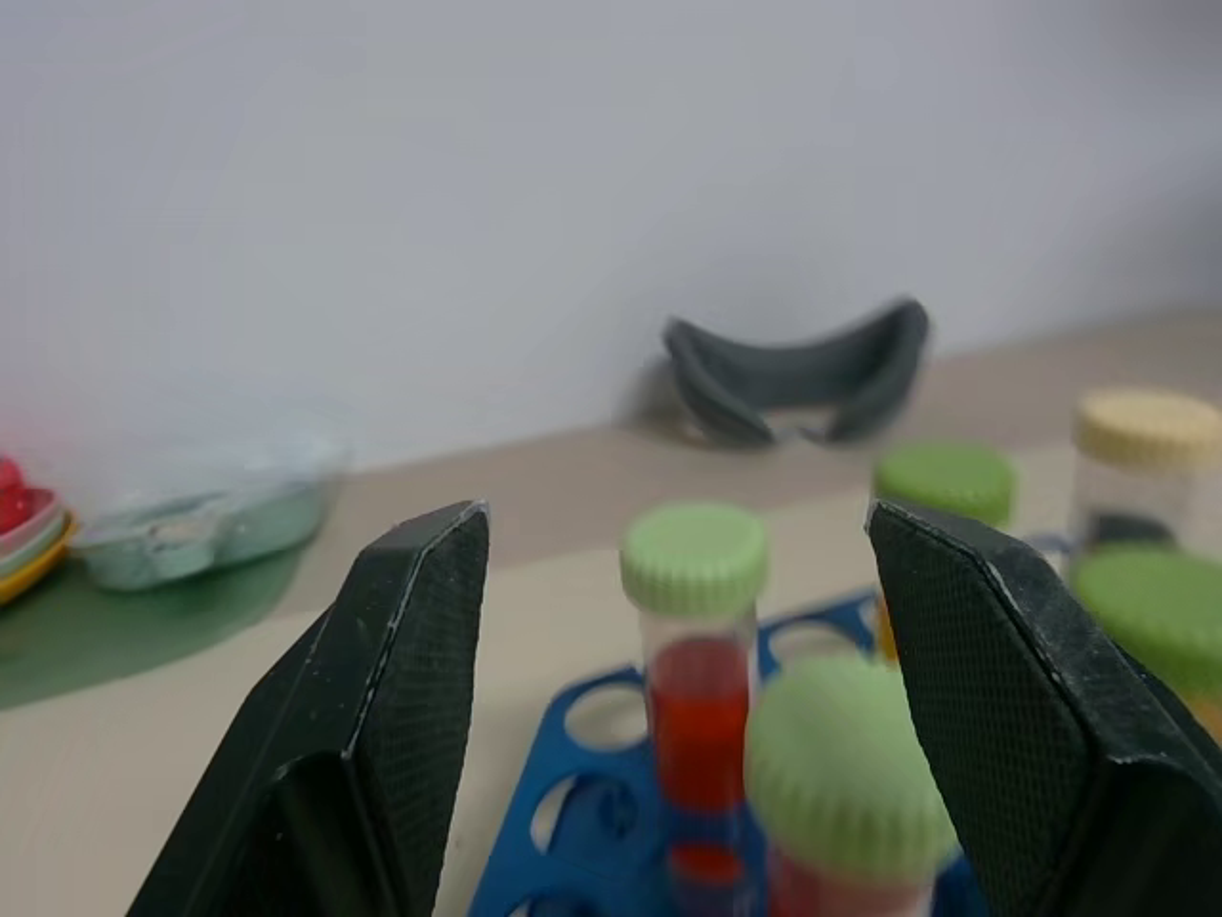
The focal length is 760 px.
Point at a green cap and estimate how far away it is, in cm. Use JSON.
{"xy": [694, 558], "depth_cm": 17.1}
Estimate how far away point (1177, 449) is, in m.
0.20
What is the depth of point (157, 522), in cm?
45.6
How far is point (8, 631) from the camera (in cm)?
40.6
